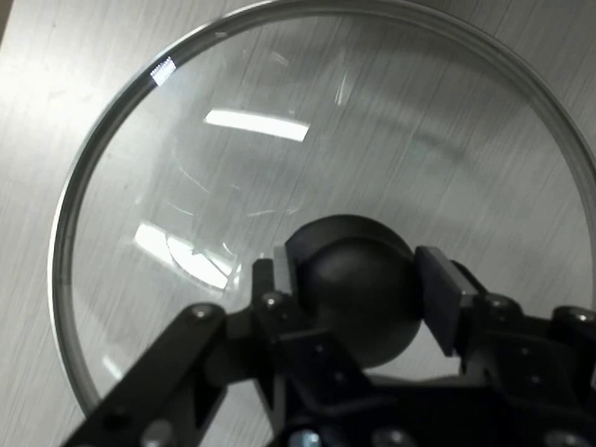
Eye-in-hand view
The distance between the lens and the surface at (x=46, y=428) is 30 cm.
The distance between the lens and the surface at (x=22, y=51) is 25 cm.
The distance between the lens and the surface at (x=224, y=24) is 19 cm.
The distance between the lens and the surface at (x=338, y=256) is 15 cm.
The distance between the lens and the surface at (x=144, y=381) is 9 cm.
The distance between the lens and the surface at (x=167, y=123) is 26 cm.
